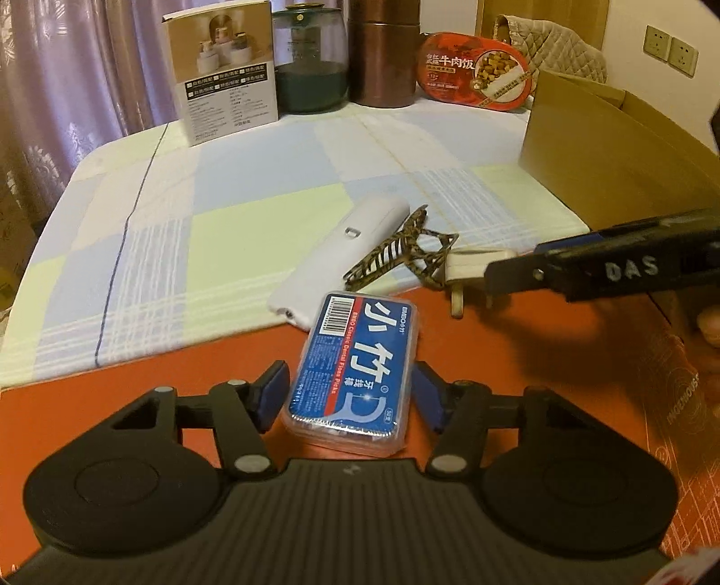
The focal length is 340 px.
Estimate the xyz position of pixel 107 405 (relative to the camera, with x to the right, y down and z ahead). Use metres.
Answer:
(-0.159, 0.077, 0.166)

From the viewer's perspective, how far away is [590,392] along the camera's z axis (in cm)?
17.5

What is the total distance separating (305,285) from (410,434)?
4.54 inches

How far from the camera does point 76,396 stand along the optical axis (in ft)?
0.544

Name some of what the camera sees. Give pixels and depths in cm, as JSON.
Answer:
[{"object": "plug", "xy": [468, 270], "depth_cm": 20.2}, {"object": "blue dental floss box", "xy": [356, 369], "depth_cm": 14.9}]

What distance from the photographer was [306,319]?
20.4cm

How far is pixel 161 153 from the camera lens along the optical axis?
37.9cm

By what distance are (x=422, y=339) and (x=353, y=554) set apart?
0.569 feet

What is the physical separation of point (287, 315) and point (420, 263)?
10.3 centimetres

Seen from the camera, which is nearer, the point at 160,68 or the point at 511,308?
the point at 511,308

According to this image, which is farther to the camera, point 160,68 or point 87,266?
point 160,68

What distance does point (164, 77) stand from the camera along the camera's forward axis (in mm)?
946

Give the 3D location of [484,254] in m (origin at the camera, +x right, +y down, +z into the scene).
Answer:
(0.083, -0.020, 0.199)

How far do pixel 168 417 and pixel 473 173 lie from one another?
0.362m

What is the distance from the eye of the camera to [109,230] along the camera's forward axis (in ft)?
0.904

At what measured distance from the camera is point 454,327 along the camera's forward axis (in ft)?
0.698

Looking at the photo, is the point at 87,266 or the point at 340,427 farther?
the point at 87,266

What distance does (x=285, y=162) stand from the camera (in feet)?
1.141
